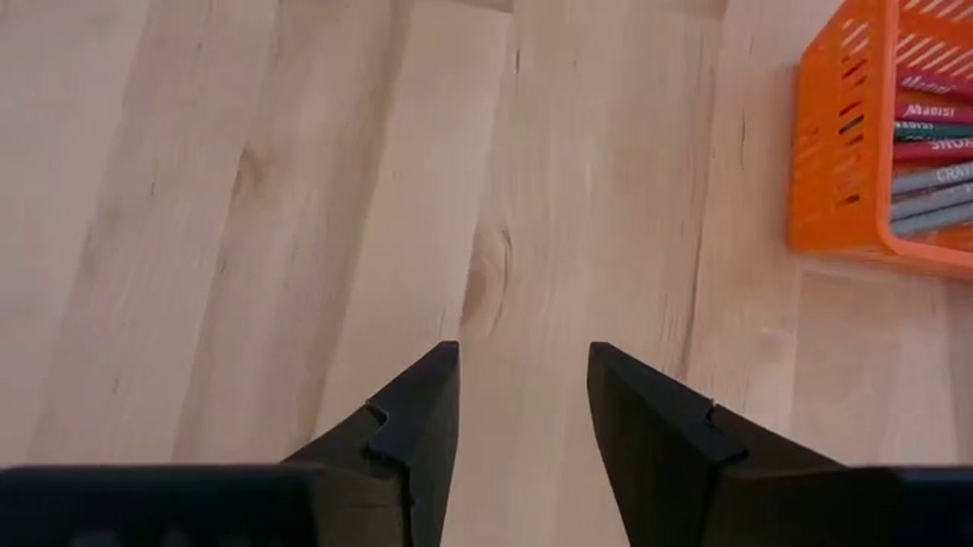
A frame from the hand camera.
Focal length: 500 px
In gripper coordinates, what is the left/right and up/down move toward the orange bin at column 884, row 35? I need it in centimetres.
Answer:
11.8 cm to the right, 7.3 cm up
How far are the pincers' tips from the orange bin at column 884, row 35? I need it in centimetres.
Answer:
16.1 cm
